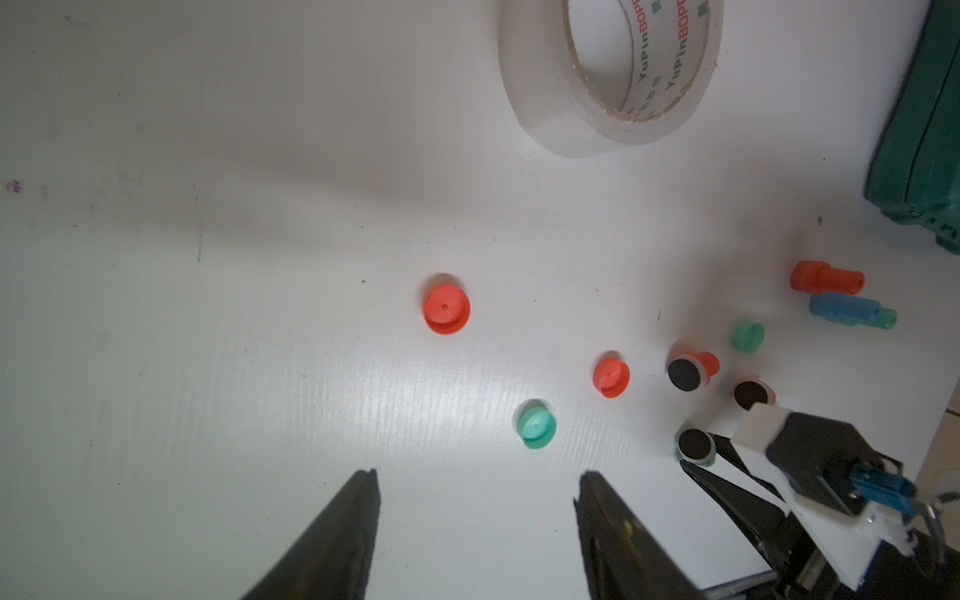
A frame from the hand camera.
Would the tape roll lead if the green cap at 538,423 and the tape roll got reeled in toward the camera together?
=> Yes.
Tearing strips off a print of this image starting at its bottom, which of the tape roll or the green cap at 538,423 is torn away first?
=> The green cap.
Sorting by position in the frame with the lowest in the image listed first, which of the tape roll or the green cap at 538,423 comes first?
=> The green cap.
